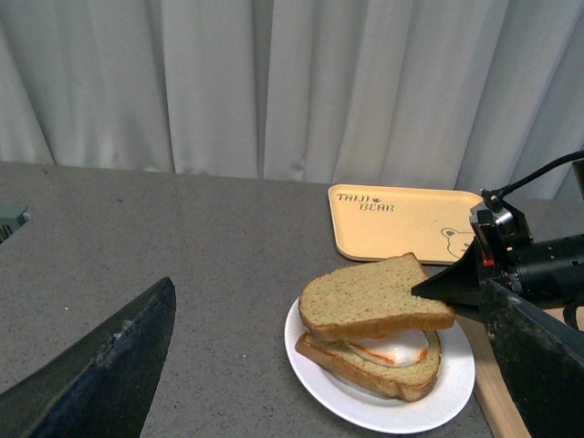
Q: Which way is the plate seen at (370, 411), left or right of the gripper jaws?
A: right
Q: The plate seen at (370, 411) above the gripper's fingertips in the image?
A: no
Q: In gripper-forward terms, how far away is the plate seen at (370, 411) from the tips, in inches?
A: 4.7
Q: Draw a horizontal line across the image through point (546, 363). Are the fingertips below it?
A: no
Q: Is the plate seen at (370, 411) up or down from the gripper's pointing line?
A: down
